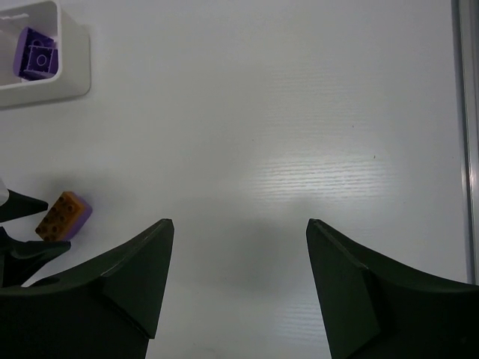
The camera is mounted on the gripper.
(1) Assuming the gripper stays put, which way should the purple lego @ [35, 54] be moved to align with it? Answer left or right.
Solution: right
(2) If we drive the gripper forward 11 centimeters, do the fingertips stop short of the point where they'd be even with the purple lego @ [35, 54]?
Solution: yes
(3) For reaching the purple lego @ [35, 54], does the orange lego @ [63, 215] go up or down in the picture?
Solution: up
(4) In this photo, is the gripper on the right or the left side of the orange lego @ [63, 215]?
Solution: right
